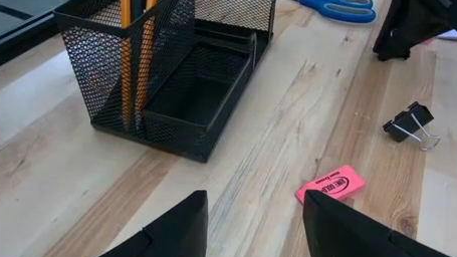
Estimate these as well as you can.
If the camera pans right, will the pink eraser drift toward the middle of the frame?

yes

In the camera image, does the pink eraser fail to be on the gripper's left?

yes

